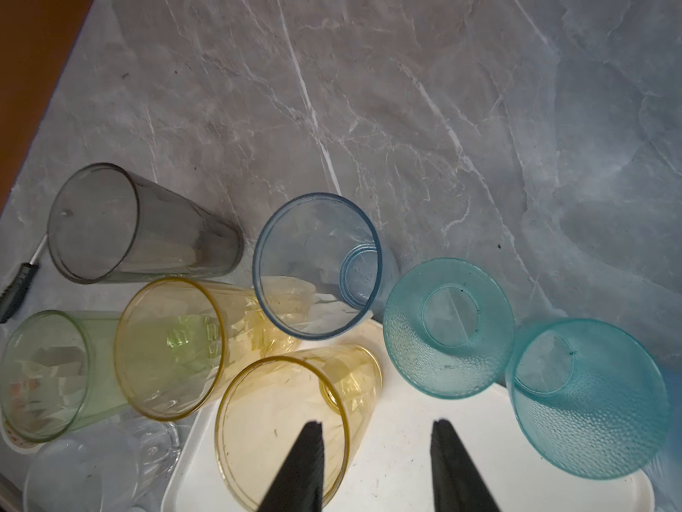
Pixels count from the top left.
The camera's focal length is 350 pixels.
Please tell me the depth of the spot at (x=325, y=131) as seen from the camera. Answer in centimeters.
approx. 37.7 cm
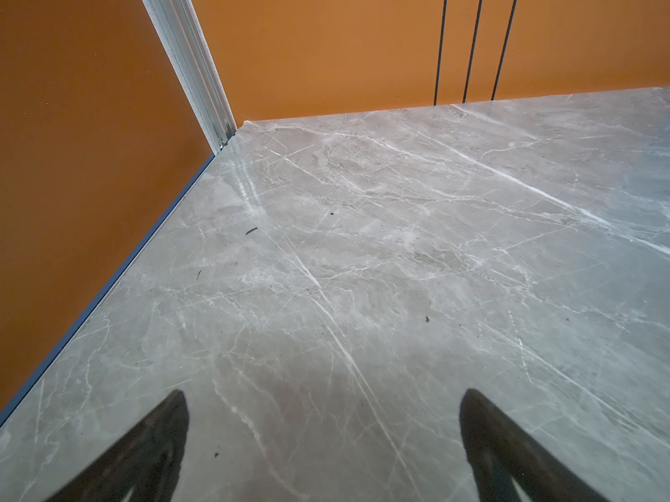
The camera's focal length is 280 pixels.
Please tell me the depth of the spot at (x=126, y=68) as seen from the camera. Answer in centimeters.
approx. 31.9 cm
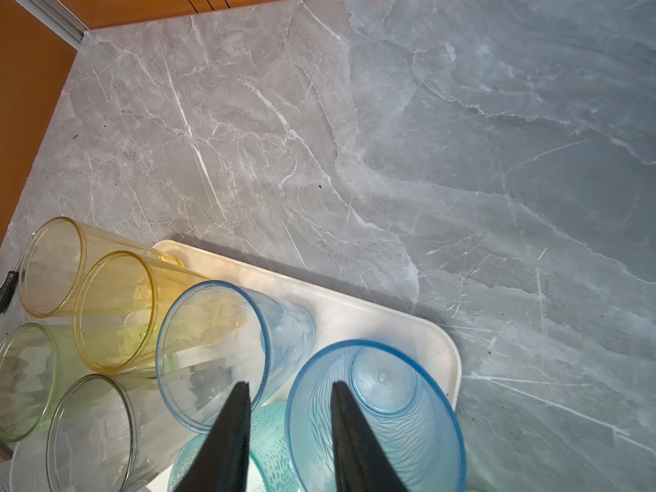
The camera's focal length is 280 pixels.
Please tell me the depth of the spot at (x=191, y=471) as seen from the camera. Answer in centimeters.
approx. 5.9 cm
